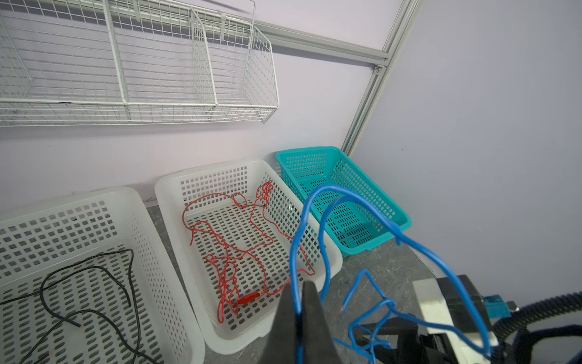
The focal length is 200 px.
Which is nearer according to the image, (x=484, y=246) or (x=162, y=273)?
(x=162, y=273)

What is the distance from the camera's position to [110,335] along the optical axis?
1.030ft

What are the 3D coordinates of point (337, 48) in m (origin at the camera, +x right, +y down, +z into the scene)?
(0.107, -0.303, 0.509)

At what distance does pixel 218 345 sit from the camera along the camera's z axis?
10.21 inches

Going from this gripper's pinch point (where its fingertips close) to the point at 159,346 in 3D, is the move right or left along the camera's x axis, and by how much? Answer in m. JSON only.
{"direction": "left", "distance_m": 0.210}

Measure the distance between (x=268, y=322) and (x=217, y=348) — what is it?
2.72 inches

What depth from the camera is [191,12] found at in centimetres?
33.3

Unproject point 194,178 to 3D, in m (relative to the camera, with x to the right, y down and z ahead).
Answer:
(-0.234, -0.001, 0.477)

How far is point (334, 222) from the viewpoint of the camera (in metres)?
0.606

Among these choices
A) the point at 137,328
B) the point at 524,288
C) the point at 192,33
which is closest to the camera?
the point at 137,328

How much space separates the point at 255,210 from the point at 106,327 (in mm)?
336

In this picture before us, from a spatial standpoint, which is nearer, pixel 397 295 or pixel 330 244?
pixel 330 244

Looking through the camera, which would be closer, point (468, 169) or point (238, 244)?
point (238, 244)

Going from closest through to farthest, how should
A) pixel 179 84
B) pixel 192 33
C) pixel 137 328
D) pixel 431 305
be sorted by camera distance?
pixel 431 305 → pixel 137 328 → pixel 192 33 → pixel 179 84

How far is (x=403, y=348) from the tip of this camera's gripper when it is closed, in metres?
0.230

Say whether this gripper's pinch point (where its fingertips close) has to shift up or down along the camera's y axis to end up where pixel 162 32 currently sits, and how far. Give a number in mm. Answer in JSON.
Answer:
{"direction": "up", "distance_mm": 288}

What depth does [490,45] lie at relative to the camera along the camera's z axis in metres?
0.456

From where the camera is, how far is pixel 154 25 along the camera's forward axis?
33.4 cm

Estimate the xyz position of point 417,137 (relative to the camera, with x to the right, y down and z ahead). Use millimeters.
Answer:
(367, -116, 614)

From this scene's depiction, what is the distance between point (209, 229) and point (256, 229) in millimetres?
111

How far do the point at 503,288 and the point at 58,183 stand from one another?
39.86 inches

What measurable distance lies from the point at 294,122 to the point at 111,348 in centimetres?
58.4

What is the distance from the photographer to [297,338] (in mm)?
65

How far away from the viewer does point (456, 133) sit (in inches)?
20.93

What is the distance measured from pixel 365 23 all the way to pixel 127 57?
1.768 ft

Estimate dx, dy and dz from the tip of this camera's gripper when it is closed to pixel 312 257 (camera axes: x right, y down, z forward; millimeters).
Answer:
(40, 110, 358)

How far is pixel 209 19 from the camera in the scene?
35.2 cm
